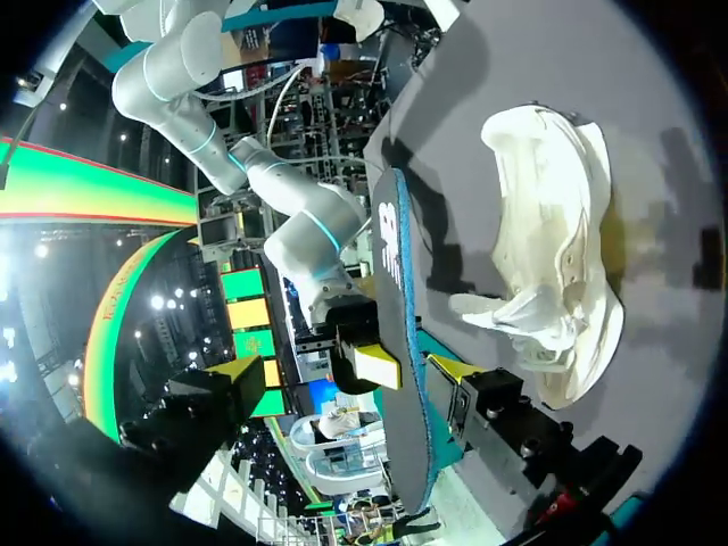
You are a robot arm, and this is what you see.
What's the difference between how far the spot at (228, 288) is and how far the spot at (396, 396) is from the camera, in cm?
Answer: 628.3 cm.
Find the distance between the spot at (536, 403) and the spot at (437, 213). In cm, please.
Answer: 38.6 cm.
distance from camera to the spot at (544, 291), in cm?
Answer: 10.0 cm.
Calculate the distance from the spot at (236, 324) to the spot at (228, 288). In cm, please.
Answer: 114.1 cm.
